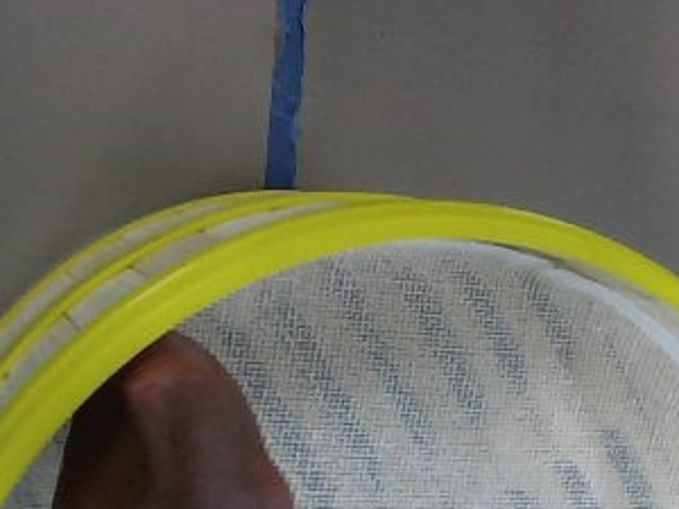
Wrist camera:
line length the surface at (327, 87) to the surface at (213, 473) (cm): 16.0
the surface at (675, 503) distance to camera (cm): 27.6
the surface at (166, 28)/the surface at (118, 489) farther from lens: surface at (166, 28)
distance camera to the surface at (64, 408) (cm): 18.3
the surface at (327, 87) behind the surface at (213, 473) (depth) (cm): 12.8
the surface at (123, 127) range from camera (cm): 30.5
